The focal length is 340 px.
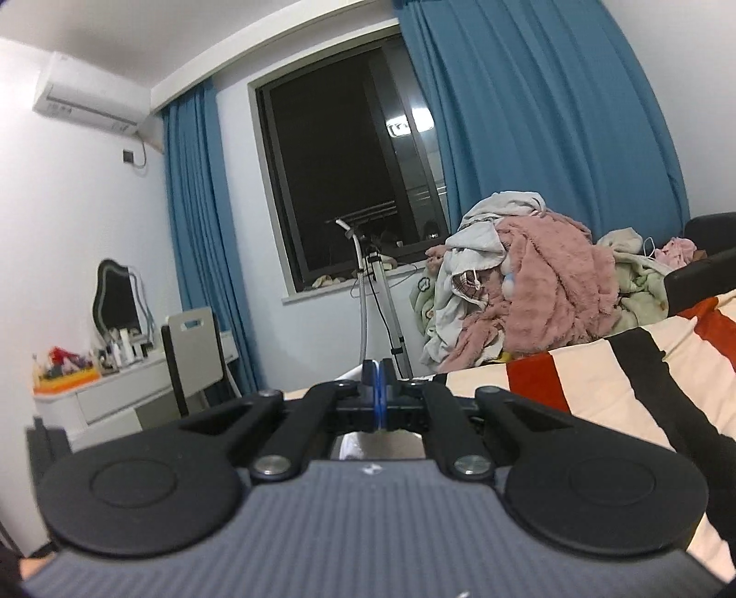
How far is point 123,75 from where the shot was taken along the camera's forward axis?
1449 millimetres

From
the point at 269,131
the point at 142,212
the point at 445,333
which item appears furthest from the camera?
the point at 269,131

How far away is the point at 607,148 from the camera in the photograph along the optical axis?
140.4cm

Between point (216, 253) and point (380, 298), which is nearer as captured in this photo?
point (380, 298)

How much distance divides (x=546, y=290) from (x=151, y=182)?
230.7cm

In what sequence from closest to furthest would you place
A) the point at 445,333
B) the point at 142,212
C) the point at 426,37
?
the point at 445,333, the point at 426,37, the point at 142,212

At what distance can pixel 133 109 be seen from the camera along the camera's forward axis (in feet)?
4.802

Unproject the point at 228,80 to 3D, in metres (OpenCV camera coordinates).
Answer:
(-1.003, -1.410, 1.889)

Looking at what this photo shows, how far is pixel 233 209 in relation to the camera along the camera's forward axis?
1.999 meters

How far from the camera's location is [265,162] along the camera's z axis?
6.434ft

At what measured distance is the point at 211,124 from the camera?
1.911 metres

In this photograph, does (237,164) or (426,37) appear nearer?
(426,37)

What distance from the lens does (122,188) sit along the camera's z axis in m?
1.589

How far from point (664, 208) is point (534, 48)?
1144 mm

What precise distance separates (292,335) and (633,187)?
2125 millimetres

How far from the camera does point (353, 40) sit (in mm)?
1725

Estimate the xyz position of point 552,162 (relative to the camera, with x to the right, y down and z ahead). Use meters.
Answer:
(0.907, -0.629, 1.498)

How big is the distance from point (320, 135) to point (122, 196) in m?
1.282

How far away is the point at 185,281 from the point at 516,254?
75.41 inches

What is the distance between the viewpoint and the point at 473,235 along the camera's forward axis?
1.285m

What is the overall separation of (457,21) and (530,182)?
103.9 centimetres

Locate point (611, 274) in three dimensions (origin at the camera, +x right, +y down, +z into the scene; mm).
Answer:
(854, -41, 1022)

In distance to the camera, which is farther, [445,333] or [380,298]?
[380,298]
